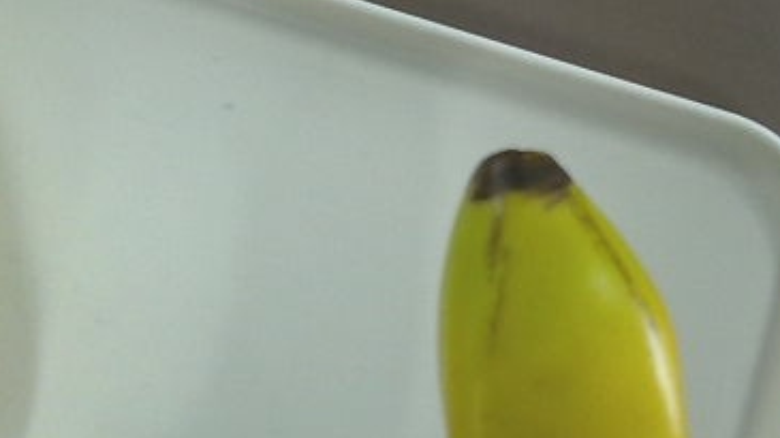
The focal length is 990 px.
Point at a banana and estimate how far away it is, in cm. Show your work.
Location: (558, 360)
Edges: (443, 384), (678, 367)
Span in the image = √((678 - 443)² + (384 - 367)²) = 236 px
True span ≈ 3.7 cm
Depth = focal length × true span / span in the image = 990 × 3.7 / 236 = 15.5 cm
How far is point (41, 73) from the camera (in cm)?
25.7
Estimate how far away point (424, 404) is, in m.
0.250
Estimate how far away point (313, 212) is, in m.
0.254
